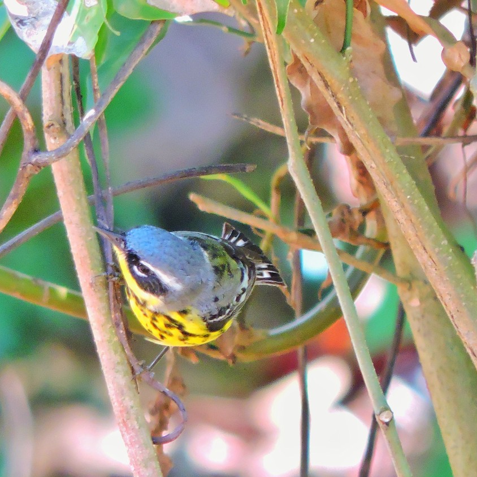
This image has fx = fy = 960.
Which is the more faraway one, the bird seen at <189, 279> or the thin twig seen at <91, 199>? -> the bird
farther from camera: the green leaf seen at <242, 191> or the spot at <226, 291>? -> the spot at <226, 291>
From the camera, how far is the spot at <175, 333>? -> ~0.427 m
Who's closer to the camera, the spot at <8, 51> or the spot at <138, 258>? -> the spot at <138, 258>
